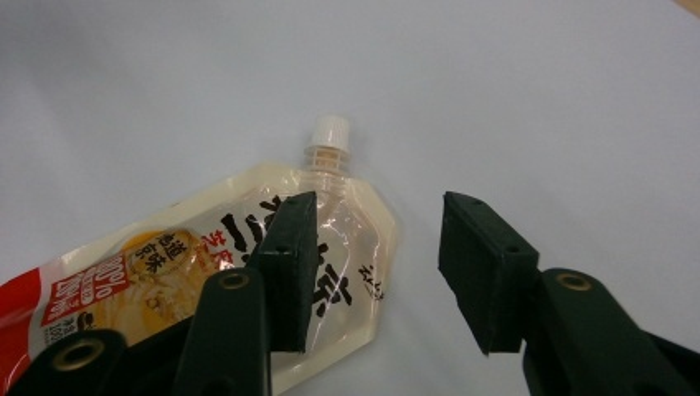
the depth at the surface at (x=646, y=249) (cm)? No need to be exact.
17
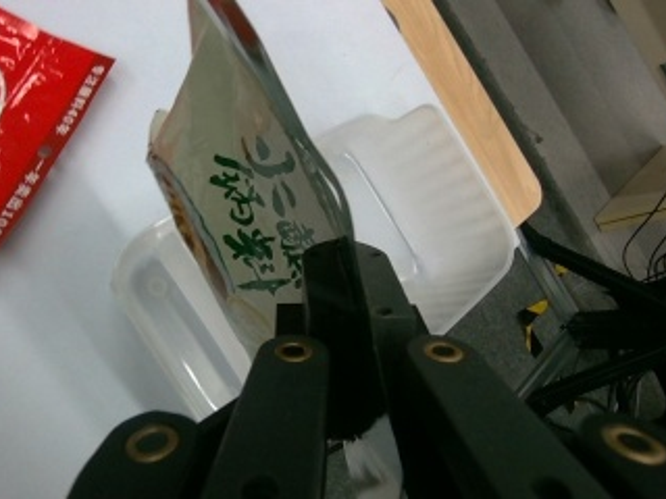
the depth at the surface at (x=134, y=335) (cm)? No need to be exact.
28
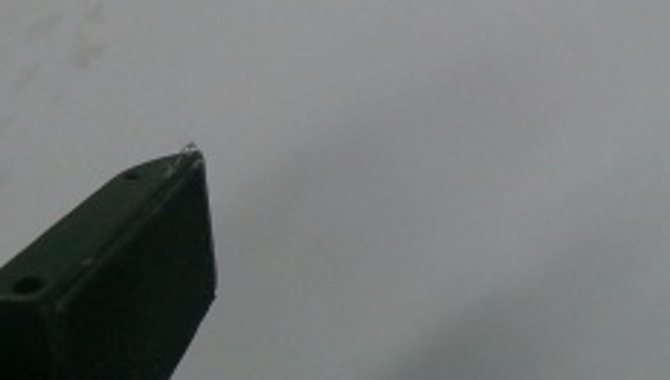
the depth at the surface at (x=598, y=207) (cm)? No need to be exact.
16
